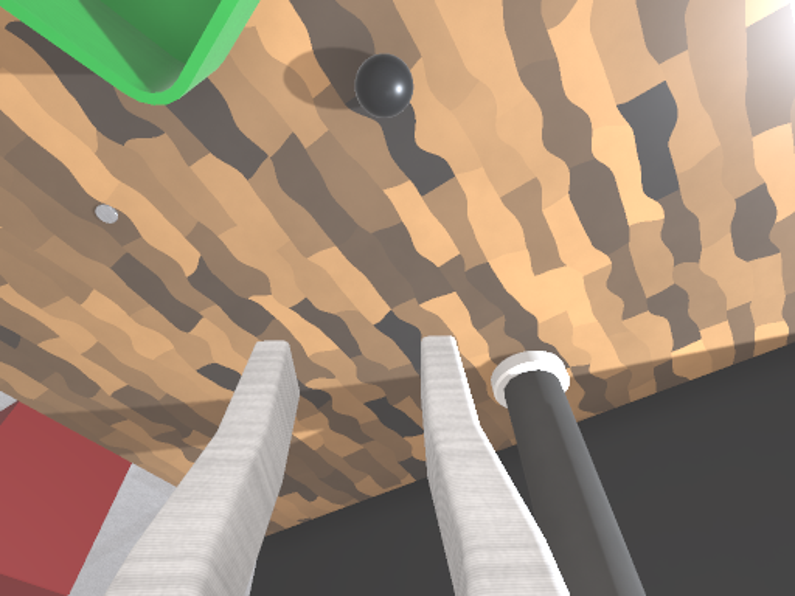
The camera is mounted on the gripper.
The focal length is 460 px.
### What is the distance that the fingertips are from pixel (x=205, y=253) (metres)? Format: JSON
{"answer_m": 0.377}

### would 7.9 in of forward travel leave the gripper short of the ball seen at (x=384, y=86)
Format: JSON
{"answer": true}

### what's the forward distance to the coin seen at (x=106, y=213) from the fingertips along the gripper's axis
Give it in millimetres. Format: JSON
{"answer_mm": 298}

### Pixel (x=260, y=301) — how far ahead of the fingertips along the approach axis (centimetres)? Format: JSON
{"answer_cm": 30.2}

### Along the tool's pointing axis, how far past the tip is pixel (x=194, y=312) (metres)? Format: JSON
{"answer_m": 0.302}

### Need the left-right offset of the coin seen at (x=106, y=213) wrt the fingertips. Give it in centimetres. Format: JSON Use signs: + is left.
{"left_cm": 24.5}

